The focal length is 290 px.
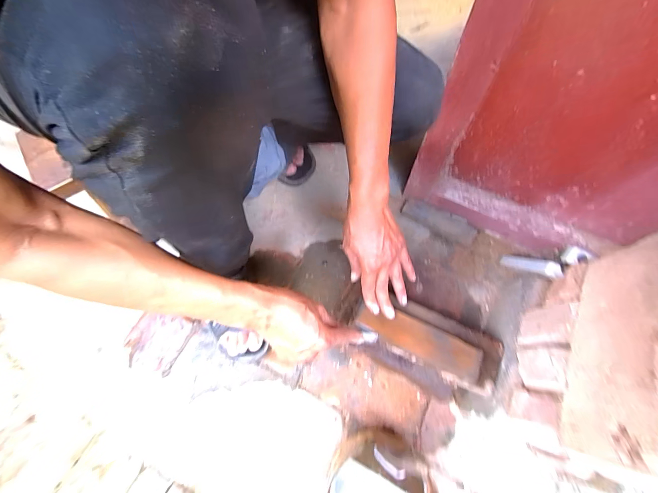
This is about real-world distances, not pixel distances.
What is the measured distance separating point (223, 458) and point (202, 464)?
1.43 inches

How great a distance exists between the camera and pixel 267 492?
494 mm

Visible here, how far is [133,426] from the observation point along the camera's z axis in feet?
1.759

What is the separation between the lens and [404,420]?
0.521 m

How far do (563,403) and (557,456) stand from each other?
0.201 metres

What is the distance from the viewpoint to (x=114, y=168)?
18.5 centimetres

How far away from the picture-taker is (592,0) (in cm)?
33.4

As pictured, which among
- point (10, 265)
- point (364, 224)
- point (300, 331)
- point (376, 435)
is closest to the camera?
point (10, 265)

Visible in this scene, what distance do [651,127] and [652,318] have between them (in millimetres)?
307

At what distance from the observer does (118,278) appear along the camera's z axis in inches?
11.13

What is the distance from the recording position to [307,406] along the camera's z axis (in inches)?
21.10

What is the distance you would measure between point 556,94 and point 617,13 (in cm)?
10.1

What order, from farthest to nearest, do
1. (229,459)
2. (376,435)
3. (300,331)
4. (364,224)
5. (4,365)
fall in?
(4,365) → (229,459) → (376,435) → (364,224) → (300,331)

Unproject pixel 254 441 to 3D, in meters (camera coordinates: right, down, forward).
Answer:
(-0.133, 0.347, 0.522)

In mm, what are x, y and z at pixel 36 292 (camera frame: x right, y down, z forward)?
(-619, 97, 626)

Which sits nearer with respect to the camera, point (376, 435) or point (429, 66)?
point (429, 66)

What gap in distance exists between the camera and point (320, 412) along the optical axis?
0.530 metres

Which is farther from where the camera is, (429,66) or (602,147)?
(602,147)

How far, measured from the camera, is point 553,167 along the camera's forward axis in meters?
0.518

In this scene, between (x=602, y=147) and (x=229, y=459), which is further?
(x=229, y=459)

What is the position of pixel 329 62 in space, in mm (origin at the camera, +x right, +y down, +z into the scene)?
(1, -221, 349)

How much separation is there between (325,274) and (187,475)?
0.427m

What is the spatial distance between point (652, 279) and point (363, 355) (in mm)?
414
